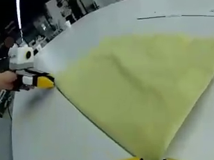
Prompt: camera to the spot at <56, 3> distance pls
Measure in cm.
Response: Approximately 513.5cm.

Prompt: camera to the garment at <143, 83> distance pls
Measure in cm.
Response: Approximately 18.5cm.

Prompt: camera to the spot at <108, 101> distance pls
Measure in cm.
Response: Approximately 21.0cm.

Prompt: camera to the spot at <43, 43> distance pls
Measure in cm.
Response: Approximately 532.9cm.

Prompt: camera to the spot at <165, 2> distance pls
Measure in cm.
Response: Approximately 51.0cm.

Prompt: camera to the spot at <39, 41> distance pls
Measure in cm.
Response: Approximately 525.7cm.

